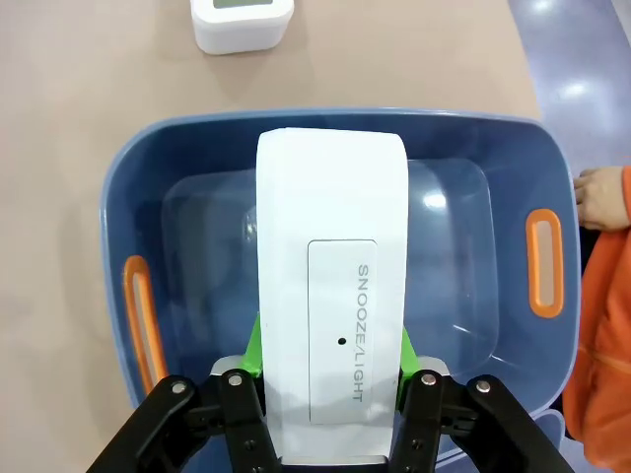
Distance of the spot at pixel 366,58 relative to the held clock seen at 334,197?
about 22.2 cm
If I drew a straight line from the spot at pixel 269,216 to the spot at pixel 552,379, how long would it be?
about 24.4 cm
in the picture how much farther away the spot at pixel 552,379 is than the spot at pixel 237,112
about 6.0 cm
